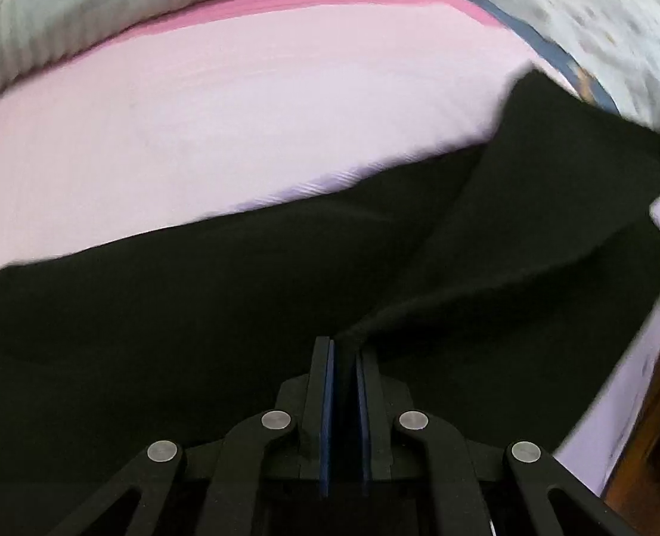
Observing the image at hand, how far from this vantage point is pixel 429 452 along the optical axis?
65mm

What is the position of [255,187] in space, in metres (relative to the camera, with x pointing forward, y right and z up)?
(0.208, -0.044, 0.047)

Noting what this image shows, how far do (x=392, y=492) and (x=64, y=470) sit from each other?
0.468 feet

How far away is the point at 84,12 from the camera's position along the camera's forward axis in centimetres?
22.5

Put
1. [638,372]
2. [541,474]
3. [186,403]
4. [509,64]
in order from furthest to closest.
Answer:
[509,64]
[638,372]
[186,403]
[541,474]

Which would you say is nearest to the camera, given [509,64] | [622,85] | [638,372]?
[638,372]

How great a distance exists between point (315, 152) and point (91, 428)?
0.661 ft

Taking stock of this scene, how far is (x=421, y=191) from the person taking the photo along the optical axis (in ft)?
0.687

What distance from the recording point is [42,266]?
0.151 meters

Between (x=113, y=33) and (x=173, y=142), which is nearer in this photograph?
(x=173, y=142)

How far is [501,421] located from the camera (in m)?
0.150

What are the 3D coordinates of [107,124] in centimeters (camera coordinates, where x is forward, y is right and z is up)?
(21.5, -16.2, 10.1)

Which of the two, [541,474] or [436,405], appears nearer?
[541,474]

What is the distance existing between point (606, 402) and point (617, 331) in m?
0.050

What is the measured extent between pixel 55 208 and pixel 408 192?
21.8cm

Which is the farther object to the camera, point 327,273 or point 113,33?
point 113,33

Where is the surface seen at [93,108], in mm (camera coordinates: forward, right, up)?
(222, -185, 121)

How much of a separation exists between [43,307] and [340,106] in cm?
23.6

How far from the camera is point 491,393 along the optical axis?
155 millimetres

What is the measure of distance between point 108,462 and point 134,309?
0.070 metres

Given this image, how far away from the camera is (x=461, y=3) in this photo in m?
0.488

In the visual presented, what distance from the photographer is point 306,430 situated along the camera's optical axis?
0.074m

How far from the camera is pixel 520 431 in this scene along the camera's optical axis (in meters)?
0.150
